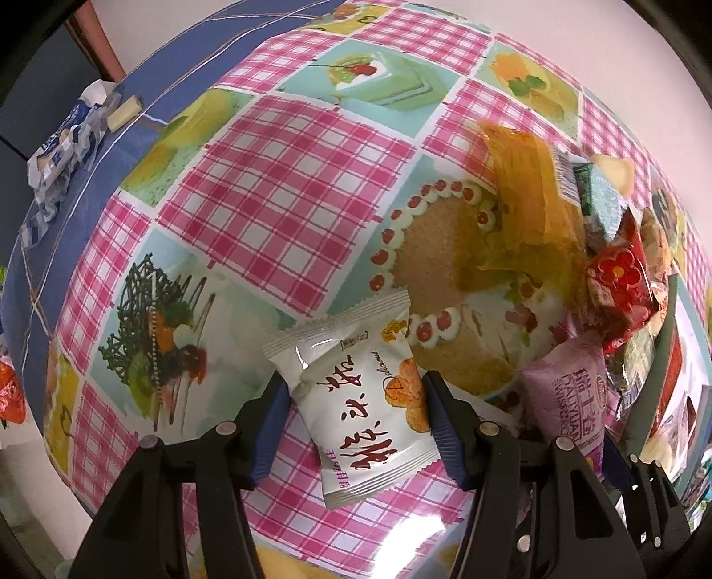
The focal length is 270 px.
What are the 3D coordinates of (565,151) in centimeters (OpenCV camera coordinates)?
(17.6, -12.9, 14.9)

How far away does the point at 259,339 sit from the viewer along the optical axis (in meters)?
0.123

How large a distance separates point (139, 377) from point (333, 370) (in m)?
0.117

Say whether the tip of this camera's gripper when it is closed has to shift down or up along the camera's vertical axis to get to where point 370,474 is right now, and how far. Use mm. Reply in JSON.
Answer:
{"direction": "down", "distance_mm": 35}

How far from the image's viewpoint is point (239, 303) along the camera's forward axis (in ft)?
0.411

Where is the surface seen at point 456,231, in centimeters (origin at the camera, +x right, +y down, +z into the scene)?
(5.4, -3.9, 13.4)

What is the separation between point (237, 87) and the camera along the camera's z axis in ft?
0.496

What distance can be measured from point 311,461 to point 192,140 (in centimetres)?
21.5

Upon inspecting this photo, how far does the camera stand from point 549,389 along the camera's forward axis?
9.6 cm

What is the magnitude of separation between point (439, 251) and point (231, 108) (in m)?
0.180

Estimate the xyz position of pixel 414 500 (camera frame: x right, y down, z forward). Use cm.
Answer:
(3.0, 9.9, 11.1)

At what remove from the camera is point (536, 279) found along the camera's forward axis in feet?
0.428

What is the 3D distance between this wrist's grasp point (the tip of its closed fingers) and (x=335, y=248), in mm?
63

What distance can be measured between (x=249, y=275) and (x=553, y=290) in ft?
0.556

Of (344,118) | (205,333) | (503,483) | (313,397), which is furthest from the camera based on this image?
(344,118)

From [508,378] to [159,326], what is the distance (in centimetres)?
18.9

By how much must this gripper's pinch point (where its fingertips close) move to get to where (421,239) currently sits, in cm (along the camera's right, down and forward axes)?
(3.4, -6.8, 0.2)

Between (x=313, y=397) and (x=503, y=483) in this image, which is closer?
(x=503, y=483)

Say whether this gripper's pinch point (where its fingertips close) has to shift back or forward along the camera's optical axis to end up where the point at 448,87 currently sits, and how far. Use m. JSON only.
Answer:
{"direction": "forward", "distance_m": 0.025}

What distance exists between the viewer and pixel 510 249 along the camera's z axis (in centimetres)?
11.0

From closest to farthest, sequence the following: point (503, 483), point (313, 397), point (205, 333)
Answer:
1. point (503, 483)
2. point (313, 397)
3. point (205, 333)

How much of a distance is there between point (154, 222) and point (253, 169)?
0.237 ft

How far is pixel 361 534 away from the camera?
4.22 inches

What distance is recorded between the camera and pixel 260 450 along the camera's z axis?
0.073 metres

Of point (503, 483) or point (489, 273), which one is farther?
point (489, 273)

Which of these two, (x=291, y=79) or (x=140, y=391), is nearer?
(x=140, y=391)

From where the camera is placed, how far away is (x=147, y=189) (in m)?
0.135
